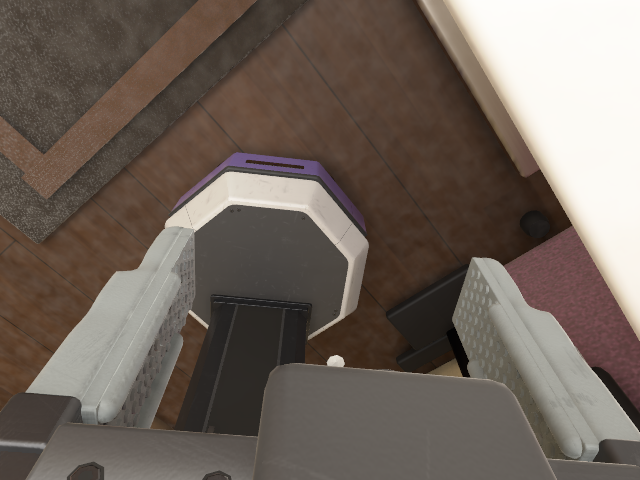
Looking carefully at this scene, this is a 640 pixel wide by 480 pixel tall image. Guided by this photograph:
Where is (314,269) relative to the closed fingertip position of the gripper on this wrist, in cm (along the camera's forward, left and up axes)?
(89.2, 1.7, -5.7)

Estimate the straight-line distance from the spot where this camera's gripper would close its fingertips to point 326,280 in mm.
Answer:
911

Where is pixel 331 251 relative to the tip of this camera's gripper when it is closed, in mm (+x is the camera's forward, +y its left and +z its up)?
(869, -23, -14)

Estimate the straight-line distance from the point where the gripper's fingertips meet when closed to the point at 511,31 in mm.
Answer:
279

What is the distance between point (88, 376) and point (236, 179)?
929 millimetres

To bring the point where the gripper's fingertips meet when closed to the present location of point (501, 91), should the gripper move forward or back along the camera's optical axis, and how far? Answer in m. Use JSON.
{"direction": "forward", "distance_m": 0.203}

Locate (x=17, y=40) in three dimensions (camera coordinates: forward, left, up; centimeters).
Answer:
(102.3, 69.9, 46.1)

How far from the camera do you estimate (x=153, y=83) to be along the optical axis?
3.484ft

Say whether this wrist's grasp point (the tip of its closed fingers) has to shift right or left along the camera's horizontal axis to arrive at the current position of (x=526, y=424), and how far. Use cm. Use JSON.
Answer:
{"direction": "right", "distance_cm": 2.0}

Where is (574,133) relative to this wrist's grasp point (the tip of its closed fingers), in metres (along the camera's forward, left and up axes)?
(0.210, -0.208, 0.101)

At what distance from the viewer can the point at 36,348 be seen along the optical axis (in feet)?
4.89

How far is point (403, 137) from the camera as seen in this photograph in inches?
45.39

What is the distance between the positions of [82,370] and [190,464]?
0.125 ft

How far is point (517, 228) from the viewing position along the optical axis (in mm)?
1281

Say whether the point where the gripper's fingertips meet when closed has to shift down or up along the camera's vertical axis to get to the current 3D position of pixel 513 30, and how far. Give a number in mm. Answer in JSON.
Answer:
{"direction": "up", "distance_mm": 169}

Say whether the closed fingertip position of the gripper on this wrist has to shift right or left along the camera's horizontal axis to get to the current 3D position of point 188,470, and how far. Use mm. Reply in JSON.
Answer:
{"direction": "left", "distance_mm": 23}

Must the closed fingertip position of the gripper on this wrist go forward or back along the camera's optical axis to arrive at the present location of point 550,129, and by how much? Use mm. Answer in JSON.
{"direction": "forward", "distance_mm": 209}

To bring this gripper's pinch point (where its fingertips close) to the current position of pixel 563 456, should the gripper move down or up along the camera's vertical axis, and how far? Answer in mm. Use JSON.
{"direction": "down", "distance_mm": 33}

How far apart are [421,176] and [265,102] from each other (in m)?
0.46

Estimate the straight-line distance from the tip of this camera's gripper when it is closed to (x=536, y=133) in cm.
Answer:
29.5
